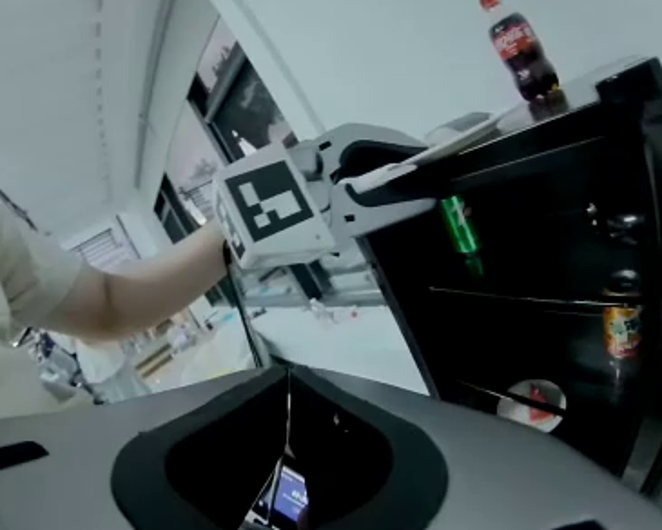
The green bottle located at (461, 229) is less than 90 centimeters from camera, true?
Yes
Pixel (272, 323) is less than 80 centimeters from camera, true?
No
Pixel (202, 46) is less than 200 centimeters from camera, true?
Yes
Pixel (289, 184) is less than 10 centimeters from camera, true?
No
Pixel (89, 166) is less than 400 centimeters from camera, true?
Yes
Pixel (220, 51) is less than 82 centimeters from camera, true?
No
